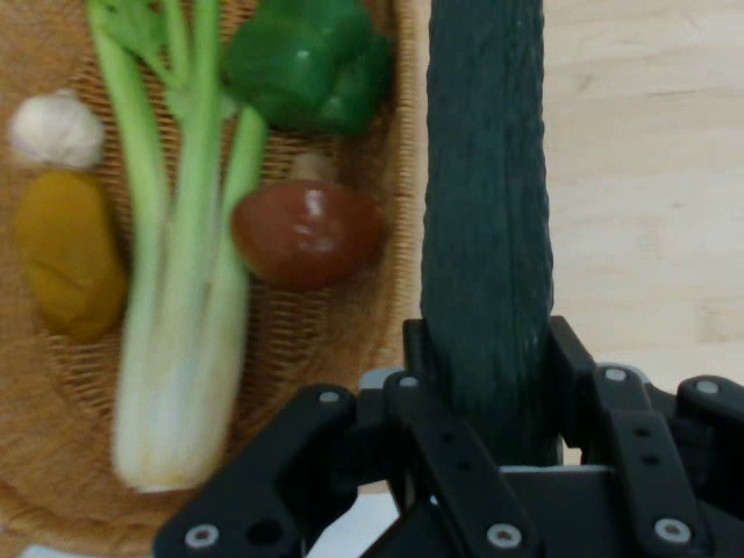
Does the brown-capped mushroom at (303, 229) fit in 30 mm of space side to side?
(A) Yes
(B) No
(B) No

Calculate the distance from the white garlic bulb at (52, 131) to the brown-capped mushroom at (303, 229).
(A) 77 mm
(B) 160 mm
(B) 160 mm

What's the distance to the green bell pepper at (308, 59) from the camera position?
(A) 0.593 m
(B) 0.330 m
(B) 0.330 m

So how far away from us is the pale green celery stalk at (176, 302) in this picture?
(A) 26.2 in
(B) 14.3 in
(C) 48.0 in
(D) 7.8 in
(B) 14.3 in

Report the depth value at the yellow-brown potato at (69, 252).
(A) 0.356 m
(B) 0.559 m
(A) 0.356 m

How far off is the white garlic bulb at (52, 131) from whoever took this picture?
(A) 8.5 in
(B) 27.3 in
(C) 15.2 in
(C) 15.2 in

